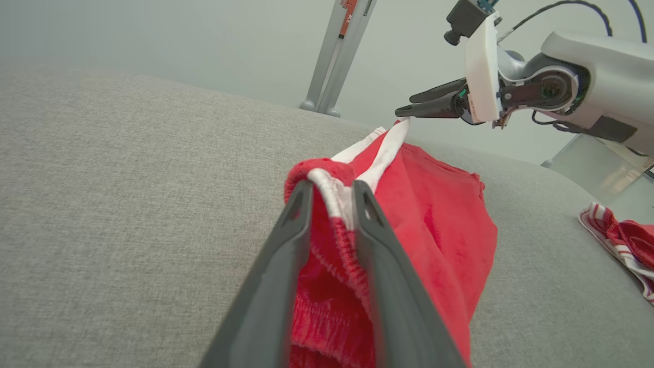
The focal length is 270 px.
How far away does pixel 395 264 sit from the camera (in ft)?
0.220

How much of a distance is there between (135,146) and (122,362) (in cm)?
15.4

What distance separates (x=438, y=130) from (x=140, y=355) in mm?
854

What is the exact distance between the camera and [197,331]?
0.438 ft

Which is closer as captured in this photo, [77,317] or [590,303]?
[77,317]

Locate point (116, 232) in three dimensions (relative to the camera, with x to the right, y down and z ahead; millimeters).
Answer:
(-125, 29, 153)

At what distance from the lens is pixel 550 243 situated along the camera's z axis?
0.304 m

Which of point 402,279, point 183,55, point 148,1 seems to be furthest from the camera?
point 183,55

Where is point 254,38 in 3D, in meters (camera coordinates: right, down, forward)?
(-0.156, -0.313, 0.555)

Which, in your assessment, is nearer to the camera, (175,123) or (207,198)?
(207,198)

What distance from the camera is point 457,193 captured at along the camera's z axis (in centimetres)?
28.7

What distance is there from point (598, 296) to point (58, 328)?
0.435m

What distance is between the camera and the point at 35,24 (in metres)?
0.453

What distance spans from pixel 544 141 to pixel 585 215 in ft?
2.435

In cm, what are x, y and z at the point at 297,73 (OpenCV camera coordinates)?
(-7.1, -26.5, 62.4)

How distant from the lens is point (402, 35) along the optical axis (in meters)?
0.599

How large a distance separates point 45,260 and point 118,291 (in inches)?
1.69

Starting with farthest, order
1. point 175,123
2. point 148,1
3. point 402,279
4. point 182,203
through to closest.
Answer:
point 148,1
point 175,123
point 182,203
point 402,279

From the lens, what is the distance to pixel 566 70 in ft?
0.688

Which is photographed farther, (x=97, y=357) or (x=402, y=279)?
(x=97, y=357)

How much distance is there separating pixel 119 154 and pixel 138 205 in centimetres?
5.6

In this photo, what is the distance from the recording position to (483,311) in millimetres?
203

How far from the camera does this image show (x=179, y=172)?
20.1cm
